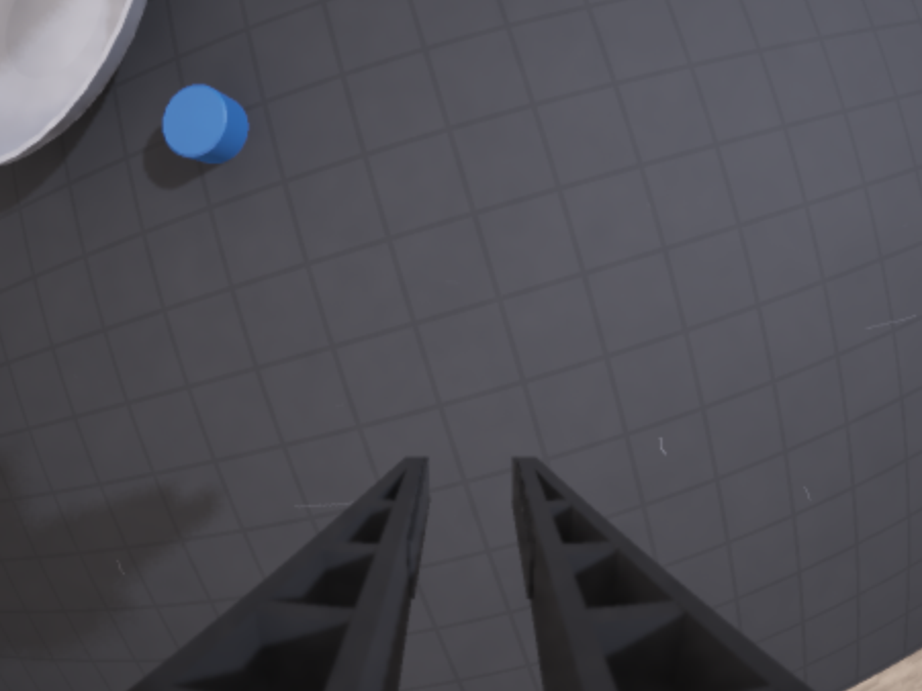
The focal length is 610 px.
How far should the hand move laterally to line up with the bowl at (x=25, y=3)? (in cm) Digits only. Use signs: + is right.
-25.5
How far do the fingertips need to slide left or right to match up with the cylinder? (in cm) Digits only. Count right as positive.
-11.4
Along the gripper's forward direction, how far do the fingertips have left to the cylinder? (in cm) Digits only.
12.5
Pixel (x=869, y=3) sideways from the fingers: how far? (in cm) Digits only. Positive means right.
21.7
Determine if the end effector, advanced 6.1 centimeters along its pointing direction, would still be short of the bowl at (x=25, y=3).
Yes.
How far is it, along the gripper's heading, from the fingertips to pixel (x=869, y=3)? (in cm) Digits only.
14.9
